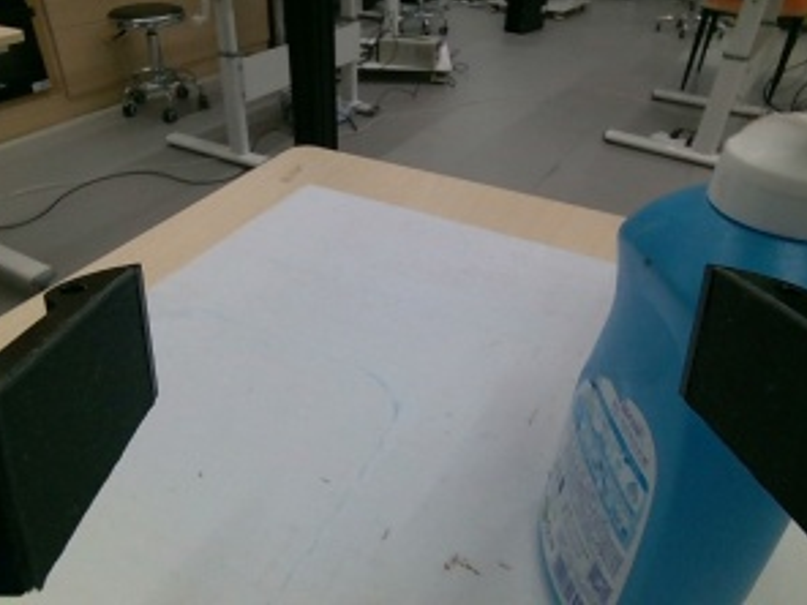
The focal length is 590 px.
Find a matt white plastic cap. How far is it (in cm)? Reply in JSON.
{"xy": [802, 173], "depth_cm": 13.2}
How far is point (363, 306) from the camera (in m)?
0.400
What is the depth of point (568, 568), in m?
0.222
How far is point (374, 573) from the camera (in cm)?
24.4
